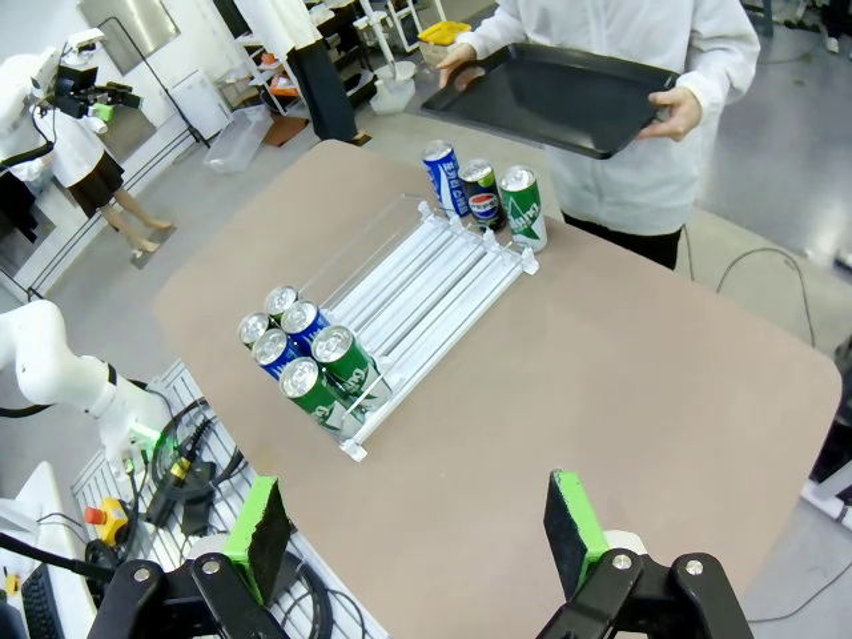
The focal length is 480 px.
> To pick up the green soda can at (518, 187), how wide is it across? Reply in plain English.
Just about 4.7cm.
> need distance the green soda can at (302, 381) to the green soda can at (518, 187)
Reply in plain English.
Best guess: 37.2cm.
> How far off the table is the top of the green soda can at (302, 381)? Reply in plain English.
Its top is 14.6cm up.
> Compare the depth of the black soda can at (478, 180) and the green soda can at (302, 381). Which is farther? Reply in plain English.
The black soda can is further away.
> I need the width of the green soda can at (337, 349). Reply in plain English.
4.7cm or so.
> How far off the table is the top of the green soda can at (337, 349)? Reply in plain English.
It reaches 14.5cm.
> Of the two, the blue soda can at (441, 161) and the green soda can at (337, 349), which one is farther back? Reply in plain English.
The blue soda can is further away.
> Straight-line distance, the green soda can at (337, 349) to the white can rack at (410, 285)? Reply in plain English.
Roughly 23.8cm in a straight line.
